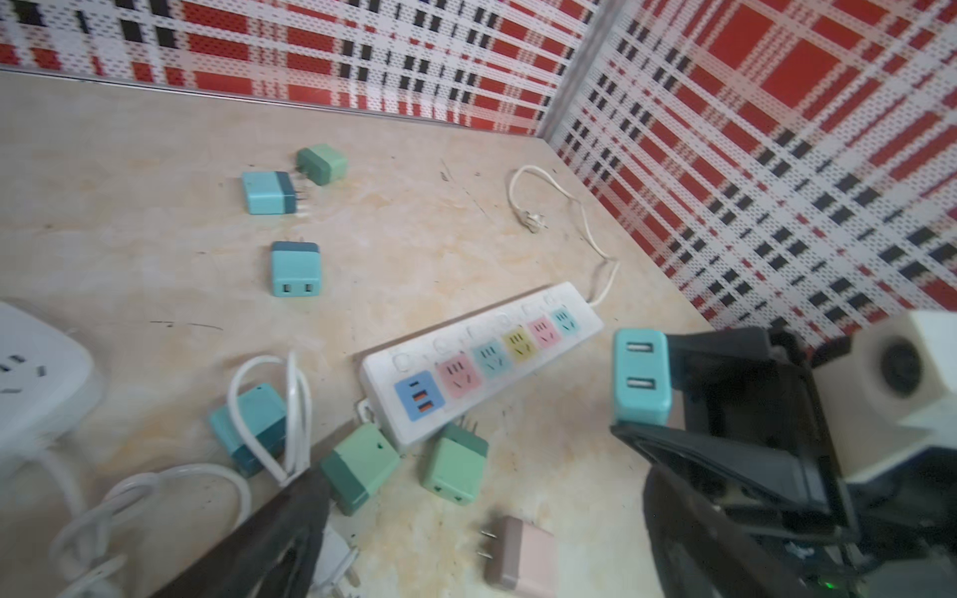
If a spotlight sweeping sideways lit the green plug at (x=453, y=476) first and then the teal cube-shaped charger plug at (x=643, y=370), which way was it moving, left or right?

right

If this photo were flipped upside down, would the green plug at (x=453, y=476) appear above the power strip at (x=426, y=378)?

yes

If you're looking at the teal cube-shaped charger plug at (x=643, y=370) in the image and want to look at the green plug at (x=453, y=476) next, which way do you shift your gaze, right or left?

left

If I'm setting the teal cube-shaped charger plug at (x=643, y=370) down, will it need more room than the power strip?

no

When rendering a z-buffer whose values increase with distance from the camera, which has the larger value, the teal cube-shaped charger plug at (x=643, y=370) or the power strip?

the power strip

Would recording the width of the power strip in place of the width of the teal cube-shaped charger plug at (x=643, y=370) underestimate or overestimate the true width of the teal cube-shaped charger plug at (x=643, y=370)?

overestimate

